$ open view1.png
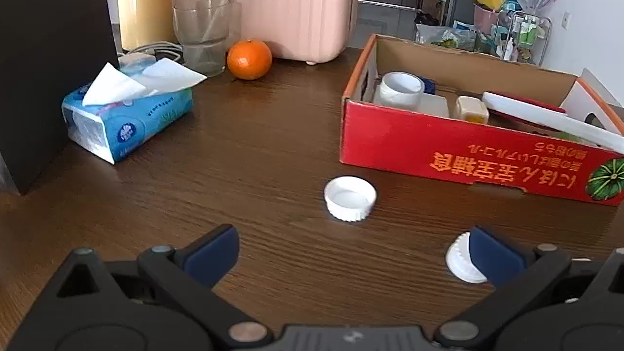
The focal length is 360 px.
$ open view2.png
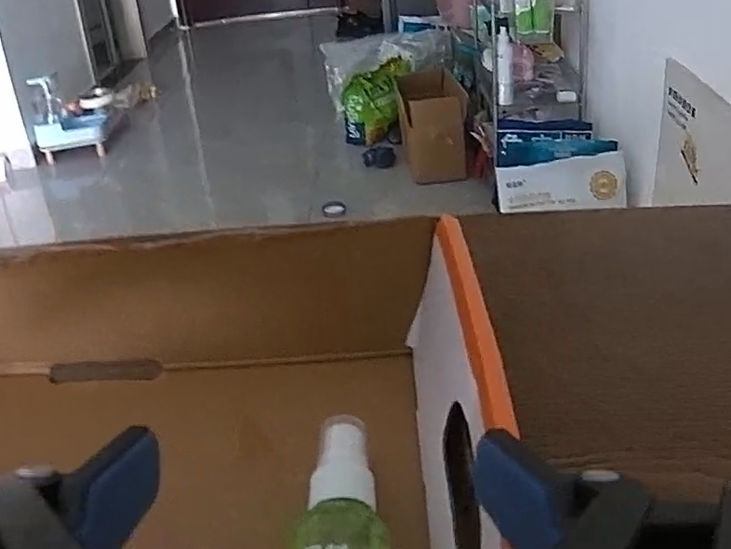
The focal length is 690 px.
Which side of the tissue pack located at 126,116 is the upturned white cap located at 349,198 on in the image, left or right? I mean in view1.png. right
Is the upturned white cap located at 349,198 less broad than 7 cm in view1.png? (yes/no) yes
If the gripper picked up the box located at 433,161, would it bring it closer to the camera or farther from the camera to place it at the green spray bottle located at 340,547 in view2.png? closer
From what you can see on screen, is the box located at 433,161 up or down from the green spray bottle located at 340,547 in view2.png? up
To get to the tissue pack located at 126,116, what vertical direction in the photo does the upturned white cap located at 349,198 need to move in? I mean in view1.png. up
